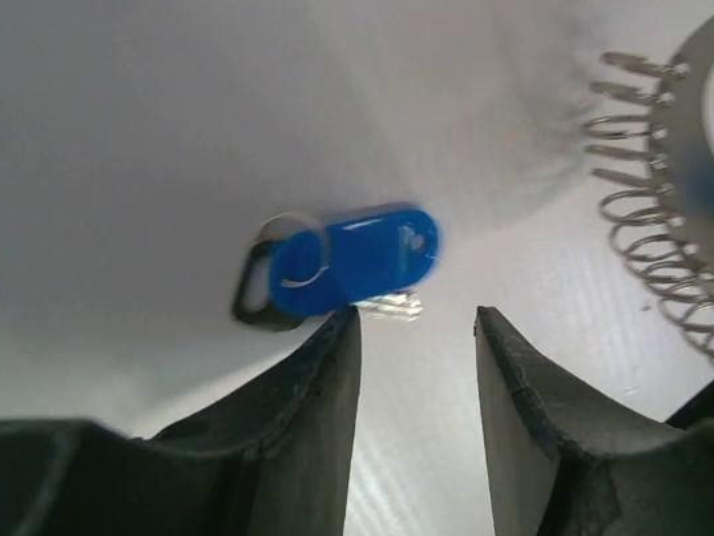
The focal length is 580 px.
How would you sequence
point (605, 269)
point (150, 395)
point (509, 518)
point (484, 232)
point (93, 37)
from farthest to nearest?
1. point (605, 269)
2. point (484, 232)
3. point (150, 395)
4. point (93, 37)
5. point (509, 518)

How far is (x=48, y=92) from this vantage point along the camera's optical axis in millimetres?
114

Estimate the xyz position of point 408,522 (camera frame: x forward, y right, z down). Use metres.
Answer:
(0.198, 0.018, 0.087)

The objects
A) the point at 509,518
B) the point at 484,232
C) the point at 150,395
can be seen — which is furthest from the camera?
the point at 484,232

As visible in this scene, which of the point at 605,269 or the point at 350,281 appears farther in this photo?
the point at 605,269

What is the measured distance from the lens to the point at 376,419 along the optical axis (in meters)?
0.17

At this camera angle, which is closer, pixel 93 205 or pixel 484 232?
pixel 93 205

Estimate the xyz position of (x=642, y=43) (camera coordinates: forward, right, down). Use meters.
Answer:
(0.166, 0.089, -0.070)

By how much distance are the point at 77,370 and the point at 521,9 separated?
0.14 m

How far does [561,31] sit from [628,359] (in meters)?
0.13

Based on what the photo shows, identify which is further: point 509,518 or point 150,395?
point 150,395

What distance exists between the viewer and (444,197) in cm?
15.7

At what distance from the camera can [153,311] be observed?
0.447 ft

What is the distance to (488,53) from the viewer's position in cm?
14.7

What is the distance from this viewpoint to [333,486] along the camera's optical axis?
0.10 m

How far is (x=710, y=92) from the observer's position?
0.19 m

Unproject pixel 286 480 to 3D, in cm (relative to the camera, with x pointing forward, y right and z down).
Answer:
(7.1, -0.8, 2.6)

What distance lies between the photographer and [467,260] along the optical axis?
0.550 ft

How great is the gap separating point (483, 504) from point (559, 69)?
15.5 cm

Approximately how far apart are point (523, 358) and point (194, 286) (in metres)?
0.08

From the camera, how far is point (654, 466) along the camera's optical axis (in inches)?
1.58

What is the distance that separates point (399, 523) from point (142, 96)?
15.4cm

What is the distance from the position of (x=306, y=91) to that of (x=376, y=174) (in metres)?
0.03
